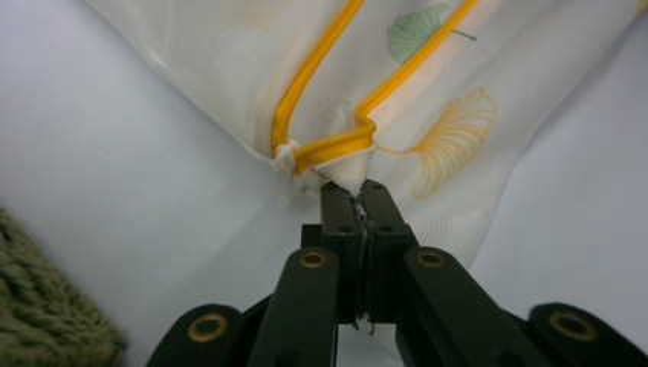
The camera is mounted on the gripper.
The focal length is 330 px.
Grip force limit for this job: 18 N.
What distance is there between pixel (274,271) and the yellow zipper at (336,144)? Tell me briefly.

Around 5.3cm, point to point.

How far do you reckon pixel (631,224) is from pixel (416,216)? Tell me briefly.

About 10.2cm apart.

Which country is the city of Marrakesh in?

Marrakesh is in Morocco.

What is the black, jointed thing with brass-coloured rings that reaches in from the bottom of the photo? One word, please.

Gripper

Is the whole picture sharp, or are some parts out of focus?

Some parts are out of focus, and the picture looks rather soft overall.

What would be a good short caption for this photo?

Robot gripper pinching a leaf-print mesh fabric

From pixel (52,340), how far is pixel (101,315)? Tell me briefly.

roughly 2.7cm

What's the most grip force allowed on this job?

The grip force limit is 18 N.

